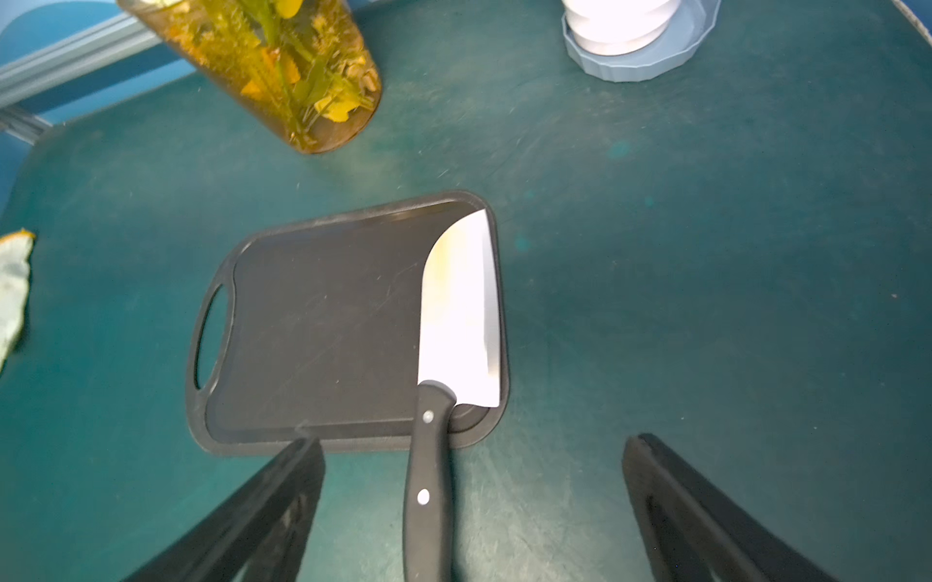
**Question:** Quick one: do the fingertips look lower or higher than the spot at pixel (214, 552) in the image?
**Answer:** Higher.

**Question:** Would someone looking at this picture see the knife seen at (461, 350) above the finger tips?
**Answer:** Yes.

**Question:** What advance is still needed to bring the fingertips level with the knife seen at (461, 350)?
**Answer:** Approximately 152 millimeters.

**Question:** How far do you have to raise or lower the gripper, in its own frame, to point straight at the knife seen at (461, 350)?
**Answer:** 77 millimeters down.

